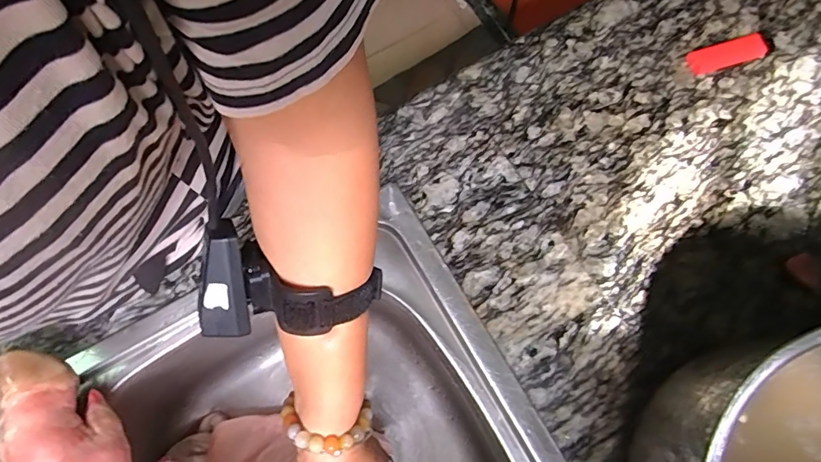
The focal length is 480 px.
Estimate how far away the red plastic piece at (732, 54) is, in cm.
44.9
